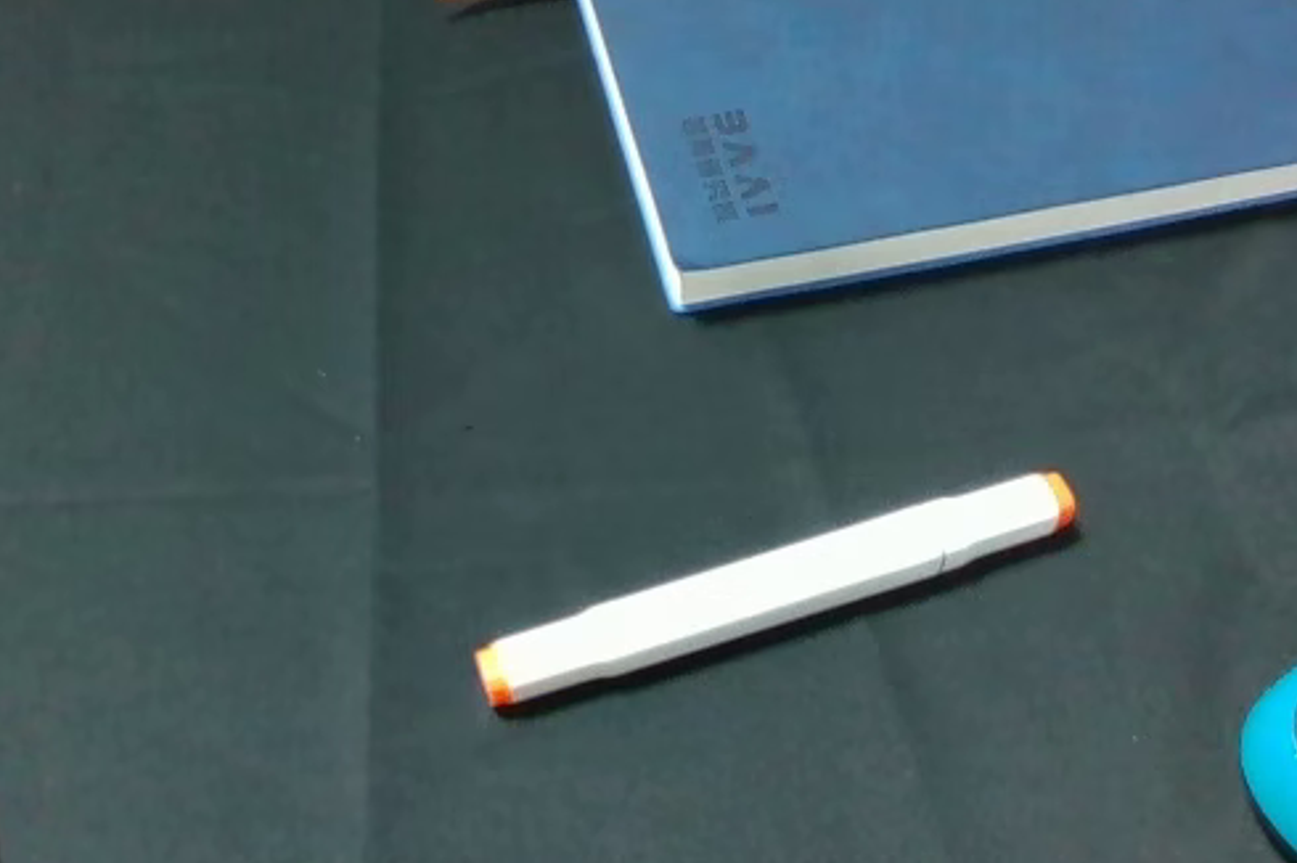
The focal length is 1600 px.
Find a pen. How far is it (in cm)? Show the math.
Pixel: (774, 594)
Edge pixels: (480, 680), (1073, 494)
Span in the image = √((1073 − 480)² + (680 − 494)²) = 621 px
Real span ≈ 15.1 cm
Distance from the camera = focal length × real span ÷ span in the image = 1600 × 15.1 ÷ 621 = 38.9 cm
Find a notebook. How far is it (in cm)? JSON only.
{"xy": [967, 56], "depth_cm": 46.8}
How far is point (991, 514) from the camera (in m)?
0.388
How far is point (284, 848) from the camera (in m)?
0.357
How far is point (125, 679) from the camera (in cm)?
38.1
